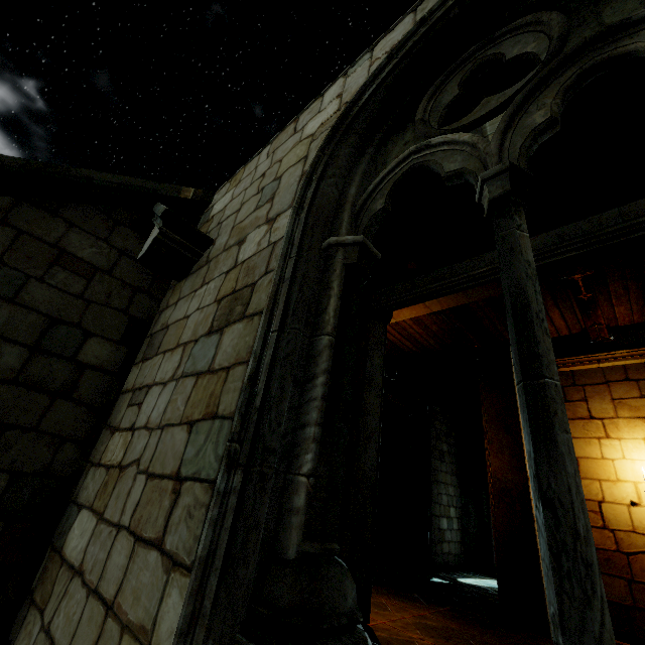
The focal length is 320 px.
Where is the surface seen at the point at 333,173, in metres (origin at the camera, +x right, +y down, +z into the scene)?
(0.08, -1.16, 2.52)

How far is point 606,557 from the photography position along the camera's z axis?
5.32m

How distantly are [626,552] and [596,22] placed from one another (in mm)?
7215

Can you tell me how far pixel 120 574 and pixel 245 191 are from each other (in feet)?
12.1

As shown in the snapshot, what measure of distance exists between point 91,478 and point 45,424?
700 mm

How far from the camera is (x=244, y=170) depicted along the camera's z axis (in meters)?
4.45

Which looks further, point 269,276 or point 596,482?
point 596,482

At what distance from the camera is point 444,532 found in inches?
420

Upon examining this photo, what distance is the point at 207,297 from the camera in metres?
3.12

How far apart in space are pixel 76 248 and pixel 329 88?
3.34 metres

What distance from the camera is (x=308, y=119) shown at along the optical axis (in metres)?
3.52

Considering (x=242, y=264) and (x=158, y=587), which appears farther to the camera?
(x=242, y=264)

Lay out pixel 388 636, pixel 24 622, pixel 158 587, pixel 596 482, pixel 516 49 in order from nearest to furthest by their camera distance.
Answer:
1. pixel 158 587
2. pixel 516 49
3. pixel 24 622
4. pixel 388 636
5. pixel 596 482

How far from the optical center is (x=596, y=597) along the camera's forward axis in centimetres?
87

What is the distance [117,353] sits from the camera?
372 cm

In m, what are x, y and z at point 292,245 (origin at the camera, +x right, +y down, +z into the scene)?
(-0.22, -0.56, 2.35)

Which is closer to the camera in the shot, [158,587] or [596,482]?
[158,587]

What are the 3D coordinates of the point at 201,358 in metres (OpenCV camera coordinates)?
(-0.97, 0.29, 2.58)

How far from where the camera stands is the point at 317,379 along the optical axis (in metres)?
1.79

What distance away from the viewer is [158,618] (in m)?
1.53

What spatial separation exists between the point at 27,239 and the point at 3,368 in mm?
1344

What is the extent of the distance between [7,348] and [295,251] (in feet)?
9.83

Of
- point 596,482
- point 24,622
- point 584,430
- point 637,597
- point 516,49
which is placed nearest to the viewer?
point 516,49
